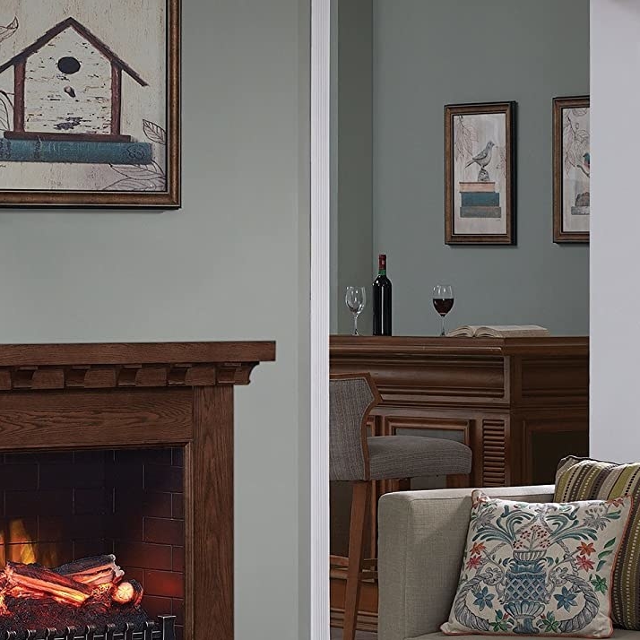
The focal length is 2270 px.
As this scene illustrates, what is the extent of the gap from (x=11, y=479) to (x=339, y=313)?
449 centimetres

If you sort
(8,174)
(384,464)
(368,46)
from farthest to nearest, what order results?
(368,46)
(384,464)
(8,174)

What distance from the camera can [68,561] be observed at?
6.36m

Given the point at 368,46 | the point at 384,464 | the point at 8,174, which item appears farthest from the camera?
the point at 368,46

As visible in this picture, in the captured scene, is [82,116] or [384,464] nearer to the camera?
[82,116]

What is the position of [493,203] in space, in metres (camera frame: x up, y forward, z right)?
(0.50, 9.76, 0.74)

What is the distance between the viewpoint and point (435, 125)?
396 inches

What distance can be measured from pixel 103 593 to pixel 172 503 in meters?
0.31

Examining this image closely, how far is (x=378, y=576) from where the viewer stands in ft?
19.7

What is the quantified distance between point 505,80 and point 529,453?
217 centimetres

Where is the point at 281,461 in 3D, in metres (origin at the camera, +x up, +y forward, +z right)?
(-0.40, 6.41, -0.11)

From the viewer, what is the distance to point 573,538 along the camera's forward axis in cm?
557

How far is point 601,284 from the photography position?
7568mm

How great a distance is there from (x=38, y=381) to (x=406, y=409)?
2832mm

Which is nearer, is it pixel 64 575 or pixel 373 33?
pixel 64 575

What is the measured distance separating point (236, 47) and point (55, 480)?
1313 mm

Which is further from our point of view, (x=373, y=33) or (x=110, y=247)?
(x=373, y=33)

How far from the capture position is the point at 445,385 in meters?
8.38

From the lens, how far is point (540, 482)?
830 cm

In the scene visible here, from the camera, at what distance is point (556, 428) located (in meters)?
8.18

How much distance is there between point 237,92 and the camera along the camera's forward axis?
21.0 feet

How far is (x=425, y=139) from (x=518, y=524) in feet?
15.4

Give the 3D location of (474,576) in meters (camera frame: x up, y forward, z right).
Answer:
(-0.63, 5.59, 0.38)
